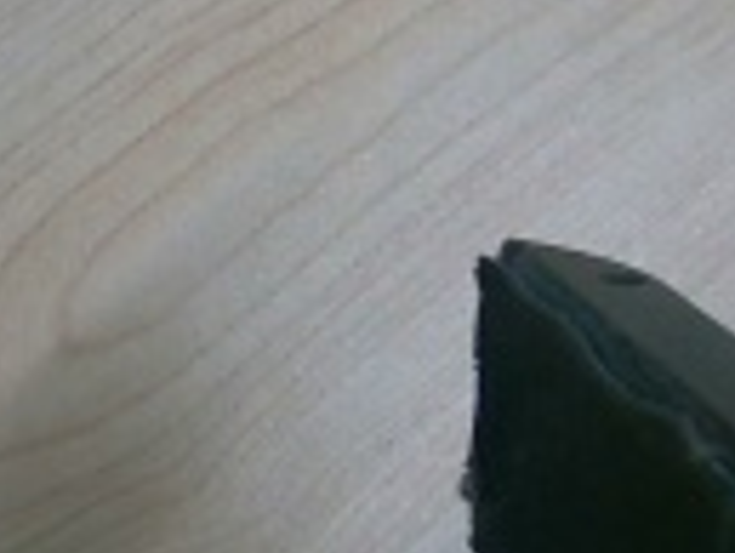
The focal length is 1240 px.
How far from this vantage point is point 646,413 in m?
0.089

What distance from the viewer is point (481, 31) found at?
0.561 feet

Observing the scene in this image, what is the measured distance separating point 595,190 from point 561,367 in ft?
0.252

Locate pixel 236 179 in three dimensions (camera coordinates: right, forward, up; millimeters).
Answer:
(-17, 158, 12)

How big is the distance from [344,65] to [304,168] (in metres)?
0.014

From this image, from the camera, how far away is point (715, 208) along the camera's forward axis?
17.9 centimetres

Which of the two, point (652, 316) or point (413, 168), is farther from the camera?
point (413, 168)

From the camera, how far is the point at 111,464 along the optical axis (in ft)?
0.491

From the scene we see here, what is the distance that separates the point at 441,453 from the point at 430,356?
12mm

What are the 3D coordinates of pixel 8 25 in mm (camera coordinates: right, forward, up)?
(-45, 151, 32)

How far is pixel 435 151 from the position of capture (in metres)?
0.167

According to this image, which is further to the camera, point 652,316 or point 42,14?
point 42,14

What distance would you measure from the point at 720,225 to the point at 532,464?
0.083m

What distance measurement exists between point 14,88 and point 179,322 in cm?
3.6

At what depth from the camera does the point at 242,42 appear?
16.1cm

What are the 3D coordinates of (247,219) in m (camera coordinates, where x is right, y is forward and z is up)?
(-0.016, 0.158, 0.007)

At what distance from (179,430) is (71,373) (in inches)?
0.60

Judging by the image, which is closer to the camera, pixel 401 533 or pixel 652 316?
pixel 652 316

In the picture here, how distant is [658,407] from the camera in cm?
9.0

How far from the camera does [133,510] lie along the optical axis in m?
0.150

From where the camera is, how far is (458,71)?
170mm
